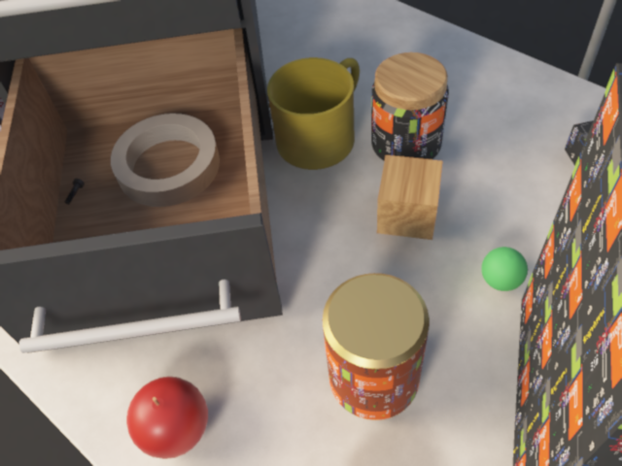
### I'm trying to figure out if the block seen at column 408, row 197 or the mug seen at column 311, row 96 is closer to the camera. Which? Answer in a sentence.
Of the block seen at column 408, row 197 and the mug seen at column 311, row 96, the one in front from the camera's view is the block.

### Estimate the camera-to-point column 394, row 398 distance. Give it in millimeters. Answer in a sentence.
The range from the camera to point column 394, row 398 is 472 millimeters.

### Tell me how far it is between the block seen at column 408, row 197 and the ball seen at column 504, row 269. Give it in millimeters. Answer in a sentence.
The vector from the block seen at column 408, row 197 to the ball seen at column 504, row 269 has a length of 103 millimeters.

